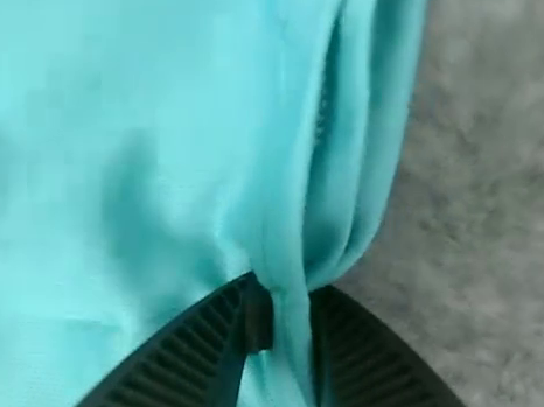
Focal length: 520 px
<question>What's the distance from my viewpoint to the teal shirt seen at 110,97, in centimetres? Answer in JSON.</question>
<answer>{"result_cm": 12.5}</answer>
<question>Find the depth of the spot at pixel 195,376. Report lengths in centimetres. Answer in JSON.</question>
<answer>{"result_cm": 9.5}</answer>
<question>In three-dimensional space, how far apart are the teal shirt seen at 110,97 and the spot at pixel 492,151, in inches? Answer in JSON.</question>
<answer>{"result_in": 3.6}</answer>
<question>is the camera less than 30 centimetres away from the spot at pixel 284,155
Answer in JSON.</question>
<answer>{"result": true}</answer>
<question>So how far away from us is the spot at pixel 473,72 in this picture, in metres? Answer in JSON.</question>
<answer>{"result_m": 0.123}</answer>
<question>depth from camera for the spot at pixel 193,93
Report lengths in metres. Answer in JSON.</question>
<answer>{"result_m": 0.124}</answer>
